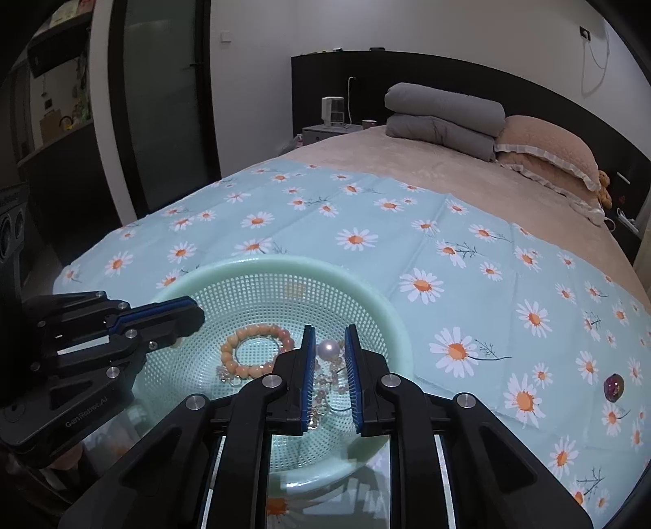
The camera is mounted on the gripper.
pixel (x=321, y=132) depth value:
1468 millimetres
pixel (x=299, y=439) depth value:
165 millimetres
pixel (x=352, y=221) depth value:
421 millimetres
